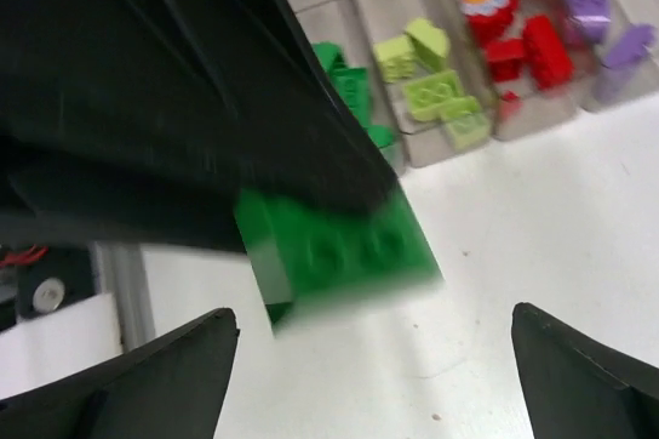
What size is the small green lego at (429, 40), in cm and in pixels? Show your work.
Real size ≈ 5.0 cm
Endpoints: (419, 18), (442, 69)
Size in pixels = √((442 − 419)² + (69 − 18)²) = 56 px
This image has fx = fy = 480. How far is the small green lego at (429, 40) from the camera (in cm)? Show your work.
Depth = focal length × real size ÷ size in pixels = 480 × 5.0 ÷ 56 = 42.9 cm
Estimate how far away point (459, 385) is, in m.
0.362
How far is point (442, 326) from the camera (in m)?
0.377
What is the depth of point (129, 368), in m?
0.095
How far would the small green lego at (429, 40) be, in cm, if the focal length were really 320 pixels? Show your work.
Depth = focal length × real size ÷ size in pixels = 320 × 5.0 ÷ 56 = 28.6 cm
